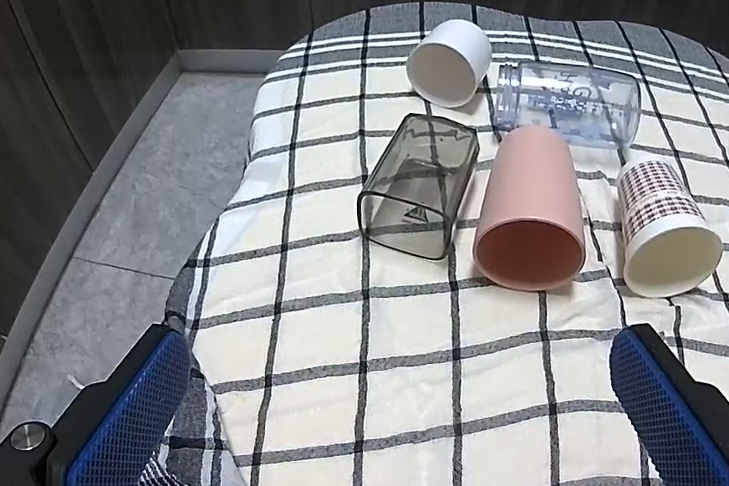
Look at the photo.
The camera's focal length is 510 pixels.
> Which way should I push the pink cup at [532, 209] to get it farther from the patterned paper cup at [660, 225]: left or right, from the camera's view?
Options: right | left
left
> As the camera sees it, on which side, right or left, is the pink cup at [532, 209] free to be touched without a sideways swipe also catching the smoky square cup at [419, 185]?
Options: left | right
right
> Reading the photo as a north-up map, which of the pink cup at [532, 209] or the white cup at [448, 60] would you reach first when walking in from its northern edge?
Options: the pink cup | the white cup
the white cup
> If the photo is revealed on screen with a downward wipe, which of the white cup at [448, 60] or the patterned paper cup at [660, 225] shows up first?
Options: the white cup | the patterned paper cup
the white cup
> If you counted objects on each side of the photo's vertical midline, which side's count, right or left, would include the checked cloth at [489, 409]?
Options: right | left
right
